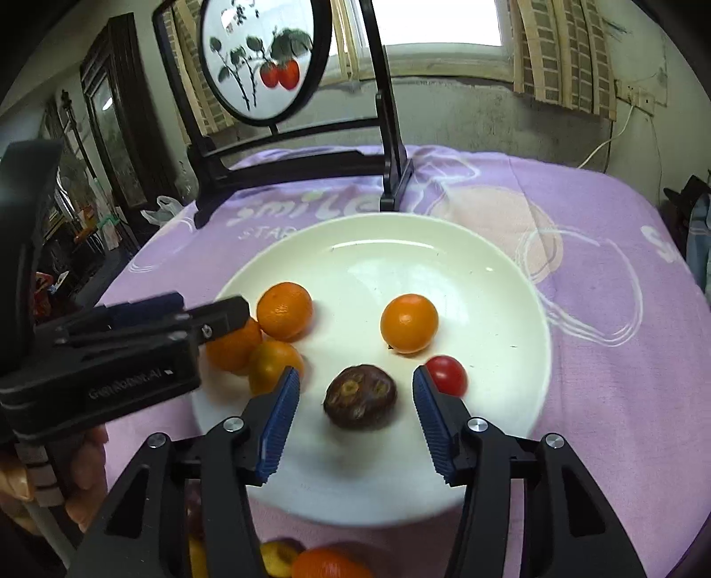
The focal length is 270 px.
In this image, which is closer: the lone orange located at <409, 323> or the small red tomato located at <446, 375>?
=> small red tomato
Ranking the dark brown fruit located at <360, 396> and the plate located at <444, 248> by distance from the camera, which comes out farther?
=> plate
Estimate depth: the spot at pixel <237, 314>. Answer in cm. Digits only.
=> 13.6
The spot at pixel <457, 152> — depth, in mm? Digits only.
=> 388
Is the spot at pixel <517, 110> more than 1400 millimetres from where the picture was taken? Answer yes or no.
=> no
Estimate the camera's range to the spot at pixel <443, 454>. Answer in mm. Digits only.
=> 74
